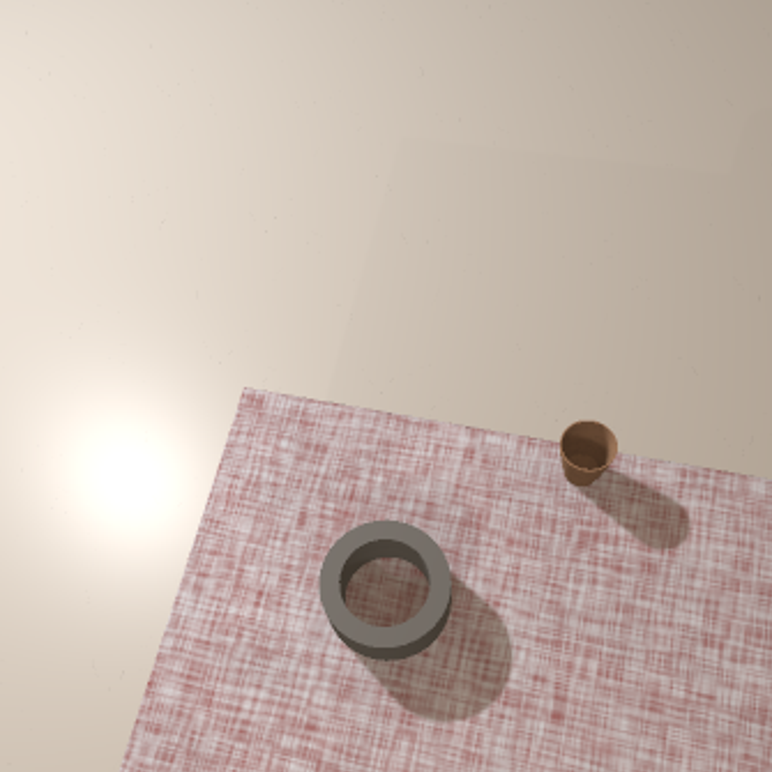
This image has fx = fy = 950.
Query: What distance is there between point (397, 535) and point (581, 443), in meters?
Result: around 0.19 m
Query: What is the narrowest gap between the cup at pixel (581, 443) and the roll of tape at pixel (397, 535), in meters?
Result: around 0.13 m
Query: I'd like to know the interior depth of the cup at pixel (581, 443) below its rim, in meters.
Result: around 0.05 m
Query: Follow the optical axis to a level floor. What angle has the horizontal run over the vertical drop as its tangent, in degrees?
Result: around 29°
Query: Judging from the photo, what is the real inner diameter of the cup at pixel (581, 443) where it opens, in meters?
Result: around 0.05 m
